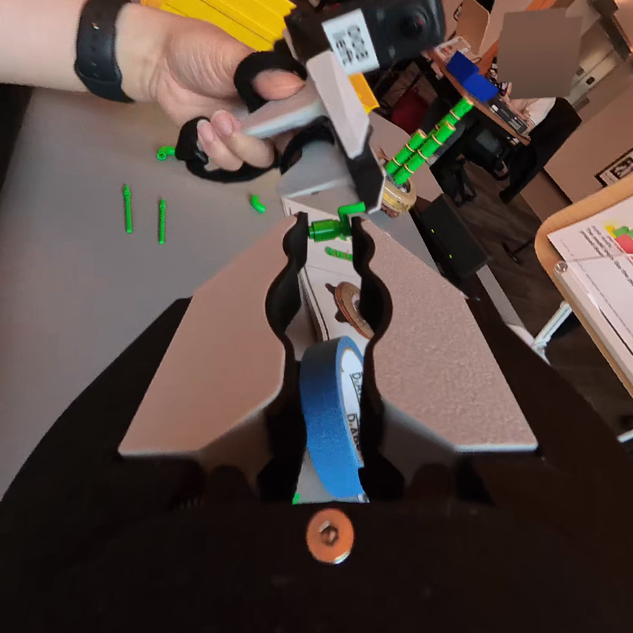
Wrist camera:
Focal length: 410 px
Query: Which is nearer in depth, point <258, 422> or the tabletop located at <62, 293>? Answer in a sentence.
Result: In the comparison between point <258, 422> and the tabletop located at <62, 293>, the closer to the camera is point <258, 422>.
Query: Which is nearer in depth, point <206, 347> or point <158, 180>? Answer in a sentence.
Result: In the comparison between point <206, 347> and point <158, 180>, the closer to the camera is point <206, 347>.
Query: How far back from the lens is point <444, 500>, in centimetres? A rough figure will do. Answer in a sentence.
Result: Measured from the camera, point <444, 500> is 6 centimeters away.
Query: How far does the camera sit from point <148, 494>, in centimetres? A rough figure will do. Answer in a sentence.
Result: Point <148, 494> has a depth from the camera of 6 centimeters.
Query: what is distance of point <499, 443> to the camera
Give it in centimetres. A rough figure will do. Answer in a sentence.
Result: The camera sees point <499, 443> at a depth of 7 centimeters.
